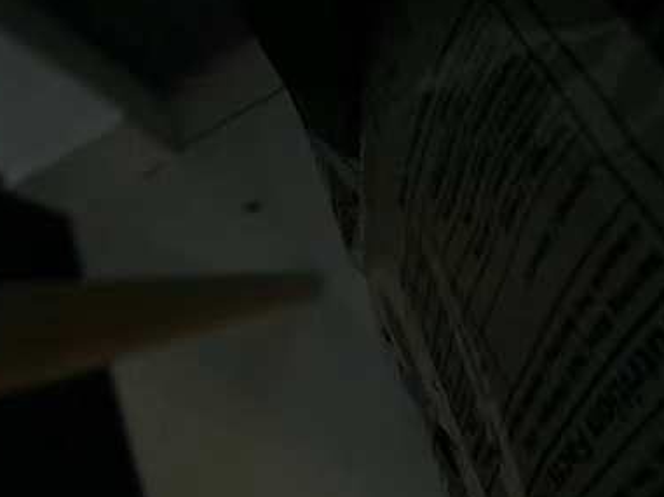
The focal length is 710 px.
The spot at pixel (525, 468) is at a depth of 7.5 cm.
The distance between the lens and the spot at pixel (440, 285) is 7.9 cm.
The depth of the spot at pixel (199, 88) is 80.7 cm.
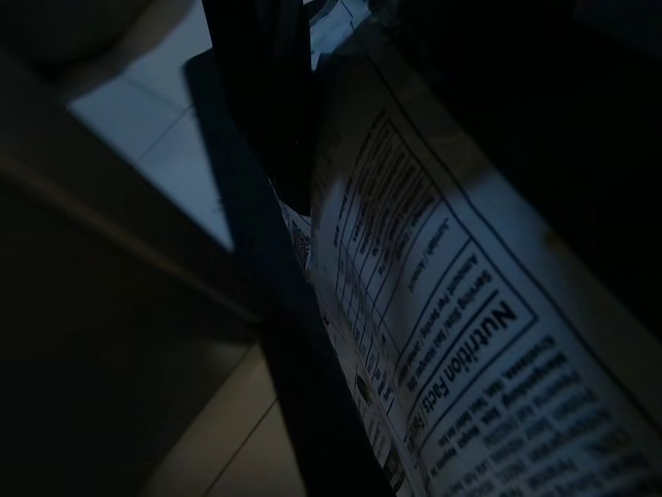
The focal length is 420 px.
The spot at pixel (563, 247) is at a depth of 6.3 cm.
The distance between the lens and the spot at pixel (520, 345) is 6.8 cm.
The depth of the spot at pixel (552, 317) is 6.4 cm.
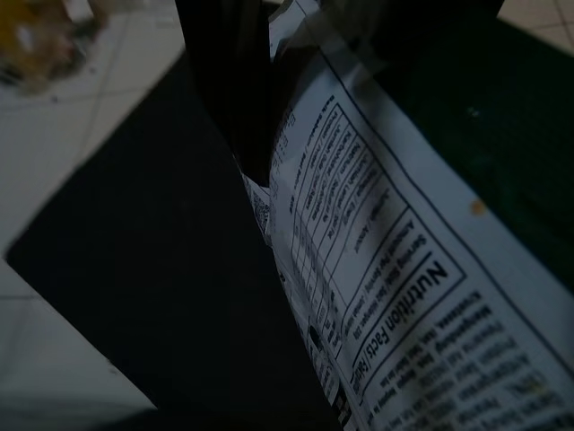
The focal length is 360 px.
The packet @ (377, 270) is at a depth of 7.0 cm.
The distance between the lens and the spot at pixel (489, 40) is 6.5 cm.
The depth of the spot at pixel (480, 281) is 6.3 cm.
